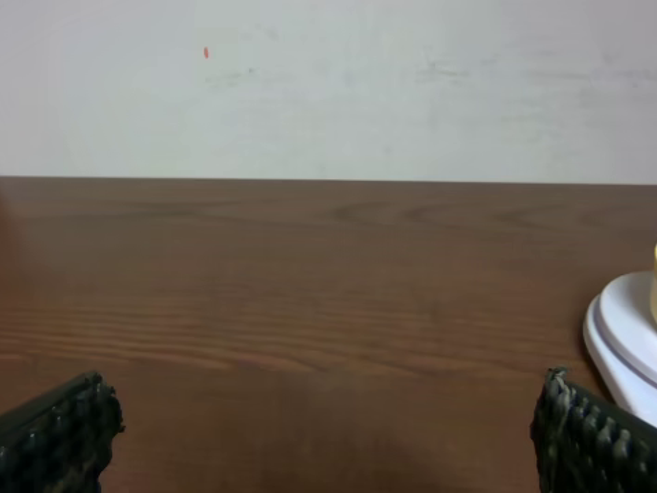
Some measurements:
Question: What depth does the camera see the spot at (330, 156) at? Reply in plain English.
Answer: Close to 59.9 centimeters.

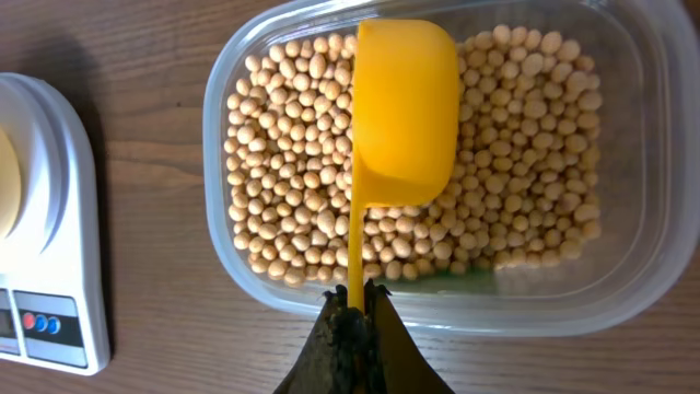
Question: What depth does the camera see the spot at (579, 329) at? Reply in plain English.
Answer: Close to 10.2 centimeters.

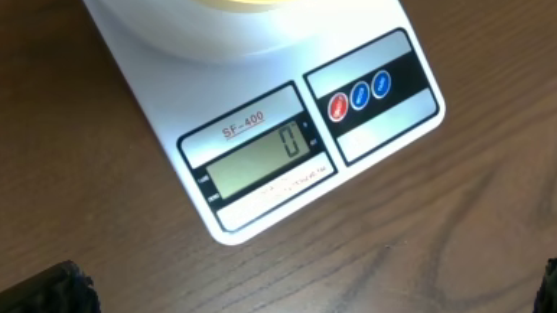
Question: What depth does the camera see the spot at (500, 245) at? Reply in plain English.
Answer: Close to 28.5 centimeters.

